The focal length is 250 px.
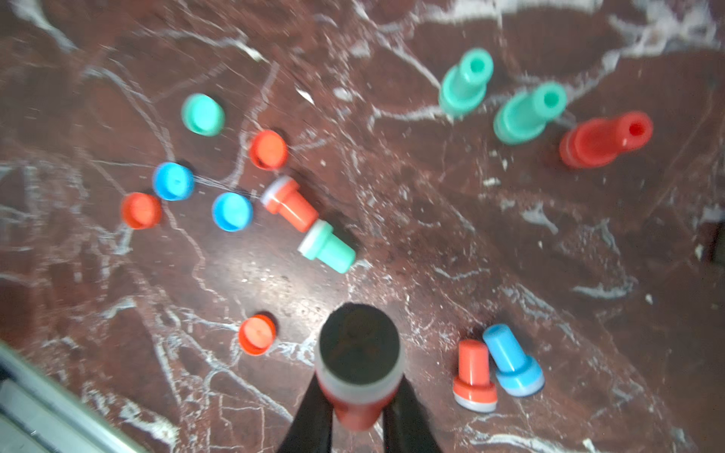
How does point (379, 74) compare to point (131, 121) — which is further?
point (131, 121)

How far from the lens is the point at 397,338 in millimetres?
73

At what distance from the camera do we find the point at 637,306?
16.9cm

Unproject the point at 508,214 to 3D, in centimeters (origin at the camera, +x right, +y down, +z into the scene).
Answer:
(10.4, -0.5, 17.5)

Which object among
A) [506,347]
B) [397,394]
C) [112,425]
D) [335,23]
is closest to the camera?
[397,394]

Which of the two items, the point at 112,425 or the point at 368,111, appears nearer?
the point at 368,111

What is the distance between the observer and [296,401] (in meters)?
0.195

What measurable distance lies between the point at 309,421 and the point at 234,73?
21.5 centimetres

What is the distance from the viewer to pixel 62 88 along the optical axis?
20.9 centimetres

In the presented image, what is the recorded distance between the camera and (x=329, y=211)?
0.188 meters

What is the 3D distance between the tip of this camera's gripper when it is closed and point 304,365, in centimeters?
11.8

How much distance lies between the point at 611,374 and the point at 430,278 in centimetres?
13.3

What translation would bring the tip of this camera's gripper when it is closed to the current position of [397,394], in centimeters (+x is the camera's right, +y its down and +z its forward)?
(1.1, -0.5, -2.3)

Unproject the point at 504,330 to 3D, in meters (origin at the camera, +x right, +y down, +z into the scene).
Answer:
(0.097, 0.066, 0.166)

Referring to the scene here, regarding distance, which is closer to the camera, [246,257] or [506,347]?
[506,347]

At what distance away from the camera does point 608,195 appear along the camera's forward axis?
0.553ft

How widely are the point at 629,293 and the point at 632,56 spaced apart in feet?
0.474

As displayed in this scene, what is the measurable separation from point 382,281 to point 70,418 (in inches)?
11.33

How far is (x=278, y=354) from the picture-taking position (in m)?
0.196

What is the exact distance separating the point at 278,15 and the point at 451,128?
5.85 inches

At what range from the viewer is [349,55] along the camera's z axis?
0.183m

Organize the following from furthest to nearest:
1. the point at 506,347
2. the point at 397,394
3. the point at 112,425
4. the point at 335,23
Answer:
the point at 112,425 > the point at 335,23 > the point at 506,347 > the point at 397,394

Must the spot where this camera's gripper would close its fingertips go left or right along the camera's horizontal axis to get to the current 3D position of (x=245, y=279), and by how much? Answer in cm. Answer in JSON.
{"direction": "left", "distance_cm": 8.7}

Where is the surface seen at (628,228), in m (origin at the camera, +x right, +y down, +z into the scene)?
(0.180, 0.004, 0.168)

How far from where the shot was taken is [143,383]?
0.209 m

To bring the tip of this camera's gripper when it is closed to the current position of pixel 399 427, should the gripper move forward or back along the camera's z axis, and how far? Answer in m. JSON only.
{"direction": "back", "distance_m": 0.031}

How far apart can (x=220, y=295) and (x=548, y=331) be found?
0.241 meters
